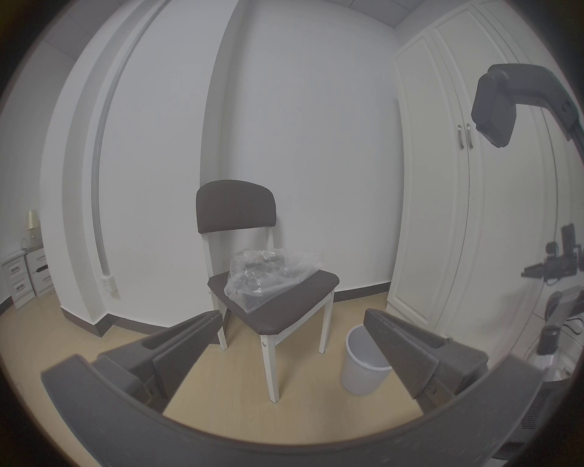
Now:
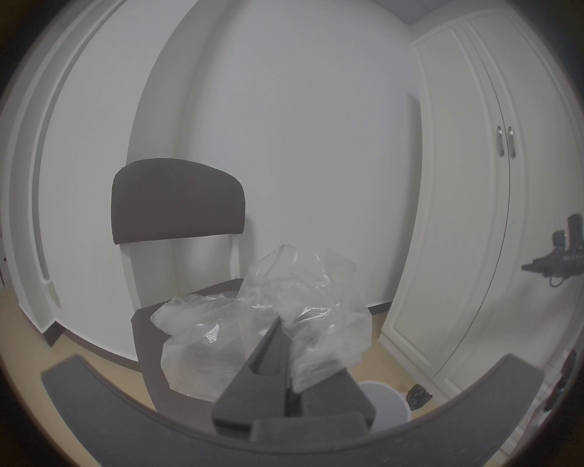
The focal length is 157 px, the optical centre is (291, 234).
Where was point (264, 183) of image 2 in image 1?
[286, 190]
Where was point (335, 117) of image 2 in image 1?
[334, 134]
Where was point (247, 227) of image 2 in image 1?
[277, 222]
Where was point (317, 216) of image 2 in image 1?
[326, 211]
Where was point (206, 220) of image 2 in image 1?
[253, 217]
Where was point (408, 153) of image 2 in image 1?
[399, 152]
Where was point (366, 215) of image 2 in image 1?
[365, 207]
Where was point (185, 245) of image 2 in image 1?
[231, 237]
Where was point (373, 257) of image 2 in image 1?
[375, 241]
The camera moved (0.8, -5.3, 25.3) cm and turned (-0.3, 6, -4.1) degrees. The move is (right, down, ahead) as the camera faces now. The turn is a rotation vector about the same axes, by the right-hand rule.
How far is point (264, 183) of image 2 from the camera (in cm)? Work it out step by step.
Match in image 1: (286, 190)
Lens distortion: small
Without the rotation = (286, 190) rotated by (0.3, -6, 4.1) degrees = (273, 188)
Disparity in x = 273 - 264 = 9 px, too small to triangulate
Depth: about 62.2 cm
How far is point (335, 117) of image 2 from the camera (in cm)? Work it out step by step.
Match in image 1: (334, 134)
Lens distortion: too large to triangulate
Depth: about 63.3 cm
